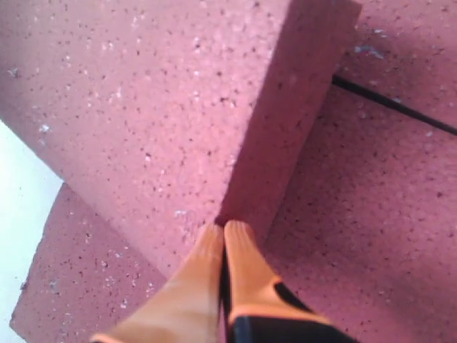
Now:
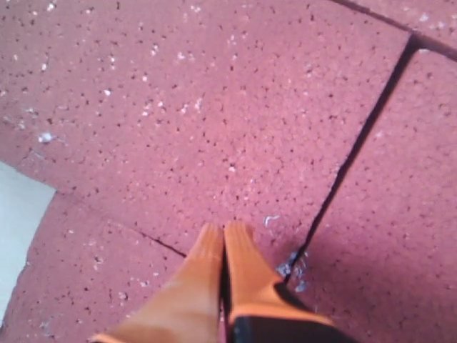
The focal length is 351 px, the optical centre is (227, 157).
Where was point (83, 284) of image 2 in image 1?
[78, 254]
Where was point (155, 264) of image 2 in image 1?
[125, 240]
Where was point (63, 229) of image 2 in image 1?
[67, 211]
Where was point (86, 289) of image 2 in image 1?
[80, 257]
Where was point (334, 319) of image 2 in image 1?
hidden
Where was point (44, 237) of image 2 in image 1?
[54, 217]
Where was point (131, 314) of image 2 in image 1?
[109, 278]
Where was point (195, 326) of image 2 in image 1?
on the gripper
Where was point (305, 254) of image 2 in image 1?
hidden
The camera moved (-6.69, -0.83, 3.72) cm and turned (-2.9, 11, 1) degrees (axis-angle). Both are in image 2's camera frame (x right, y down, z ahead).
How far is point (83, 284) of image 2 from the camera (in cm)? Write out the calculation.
Same point in image 1: (78, 254)
Lens distortion: small
Without the rotation = (78, 254) rotated by (2.9, -11, -1) degrees = (-5, 248)
Shift in x = -5 − 83 = -88 px
Pixels from centre = -5 − 227 = -232 px
Depth = (focal length × move right − pixels from centre × move ahead) ÷ shift = (351 × (-6.69) − (-232) × 3.72) ÷ (-88) = (-2348.19 − (-863.04)) ÷ (-88) = -1485.15 ÷ (-88) = 16.9 cm
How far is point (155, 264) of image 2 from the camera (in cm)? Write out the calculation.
Same point in image 1: (125, 240)
Lens distortion: small
Without the rotation = (125, 240) rotated by (2.9, -11, -1) degrees = (50, 230)
Shift in x = 50 − 155 = -105 px
Pixels from centre = 50 − 227 = -177 px
Depth = (focal length × move right − pixels from centre × move ahead) ÷ shift = (351 × (-6.69) − (-177) × 3.72) ÷ (-105) = (-2348.19 − (-658.44)) ÷ (-105) = -1689.75 ÷ (-105) = 16.1 cm
